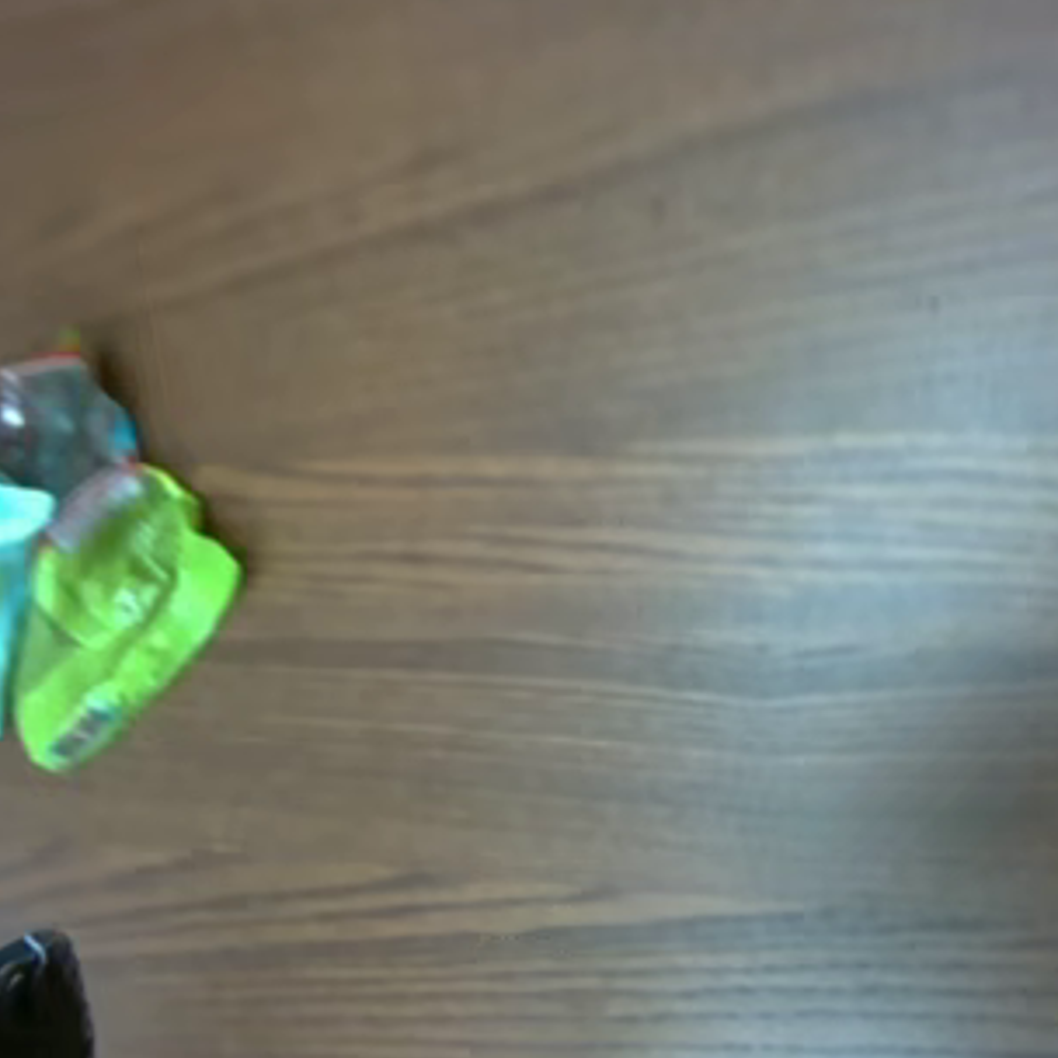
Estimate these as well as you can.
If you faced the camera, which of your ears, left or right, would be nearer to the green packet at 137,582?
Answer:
Right
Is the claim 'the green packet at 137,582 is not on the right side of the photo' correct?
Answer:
Yes
